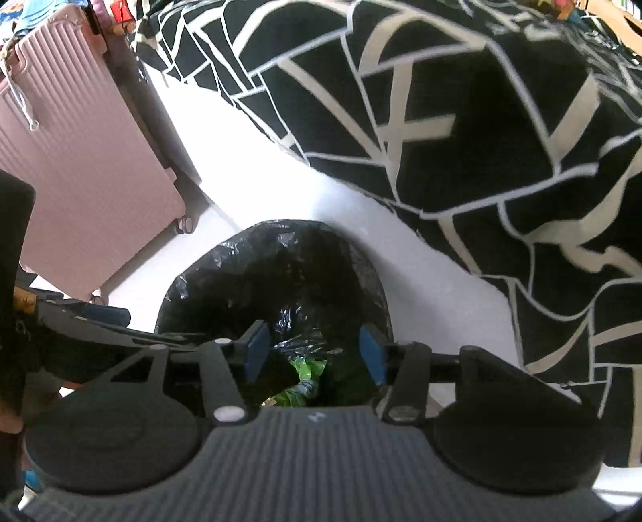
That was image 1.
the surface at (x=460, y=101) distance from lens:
11 cm
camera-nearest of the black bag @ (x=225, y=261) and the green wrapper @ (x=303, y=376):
the black bag
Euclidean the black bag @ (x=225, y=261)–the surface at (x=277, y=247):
8 cm
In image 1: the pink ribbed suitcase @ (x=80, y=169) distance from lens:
53 cm
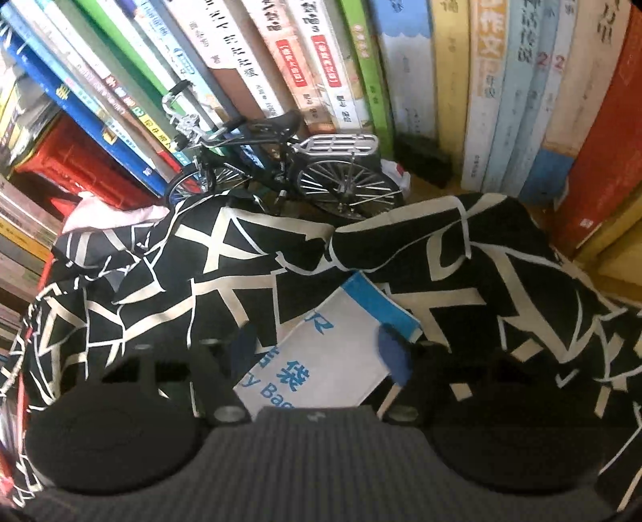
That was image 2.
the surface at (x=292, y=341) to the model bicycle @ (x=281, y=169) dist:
11 cm
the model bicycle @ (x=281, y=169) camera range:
18 cm
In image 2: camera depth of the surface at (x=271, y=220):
17 cm
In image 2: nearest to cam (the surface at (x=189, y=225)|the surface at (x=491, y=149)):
the surface at (x=491, y=149)
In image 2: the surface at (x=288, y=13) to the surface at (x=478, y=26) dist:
9 cm
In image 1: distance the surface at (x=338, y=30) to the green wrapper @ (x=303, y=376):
46 cm
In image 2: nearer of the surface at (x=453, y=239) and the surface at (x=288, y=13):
the surface at (x=288, y=13)
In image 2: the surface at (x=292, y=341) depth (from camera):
18 cm
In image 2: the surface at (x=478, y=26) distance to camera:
9 cm
